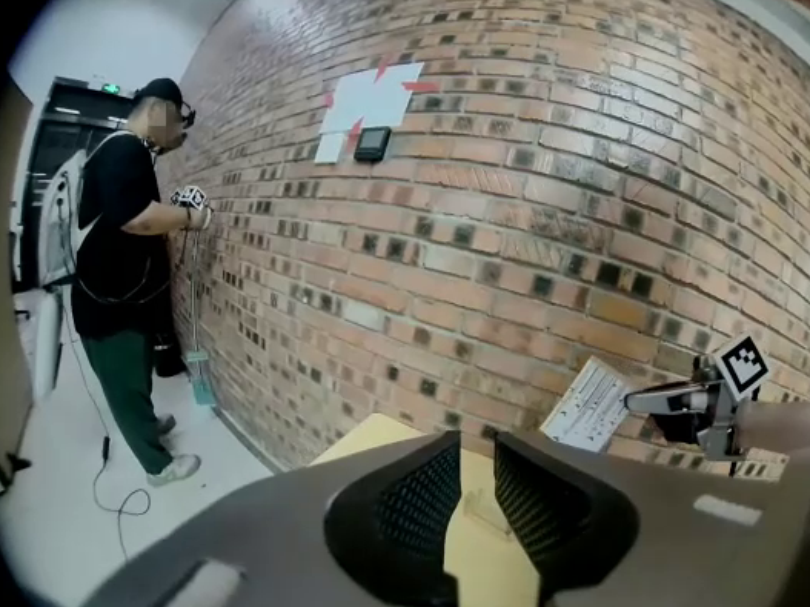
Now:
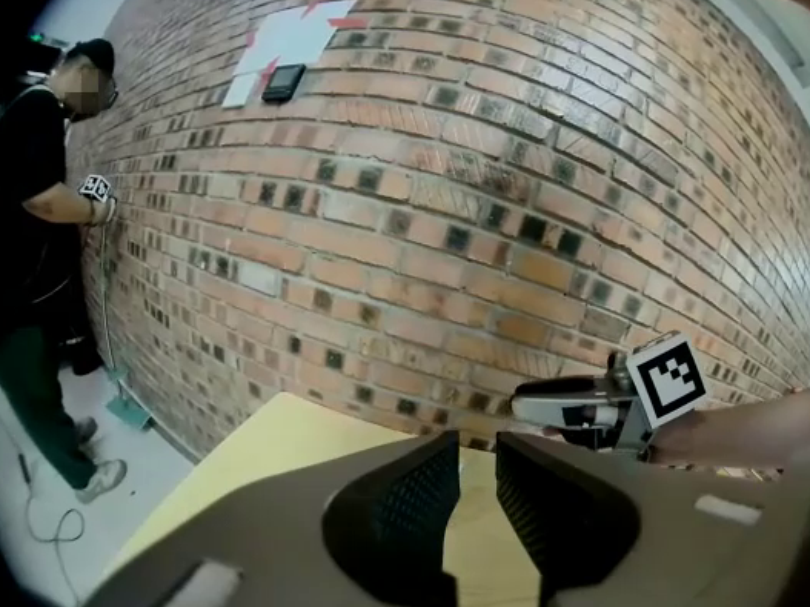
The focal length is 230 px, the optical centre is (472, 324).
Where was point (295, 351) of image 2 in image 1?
[393, 378]
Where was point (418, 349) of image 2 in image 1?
[505, 381]
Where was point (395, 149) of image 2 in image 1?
[485, 209]
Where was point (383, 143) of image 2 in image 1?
[473, 203]
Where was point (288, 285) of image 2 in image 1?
[390, 322]
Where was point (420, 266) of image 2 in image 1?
[509, 310]
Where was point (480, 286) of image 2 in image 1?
[562, 326]
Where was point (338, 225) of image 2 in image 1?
[437, 274]
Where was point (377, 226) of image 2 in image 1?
[471, 275]
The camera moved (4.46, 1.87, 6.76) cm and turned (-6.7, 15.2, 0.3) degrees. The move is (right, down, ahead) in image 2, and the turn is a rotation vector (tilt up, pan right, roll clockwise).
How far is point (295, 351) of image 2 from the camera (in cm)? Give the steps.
In image 1: (393, 378)
Lens distortion: too large to triangulate
Estimated depth ≈ 43.6 cm
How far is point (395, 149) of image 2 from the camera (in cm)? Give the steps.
In image 1: (485, 209)
Lens distortion: too large to triangulate
Estimated depth ≈ 33.5 cm
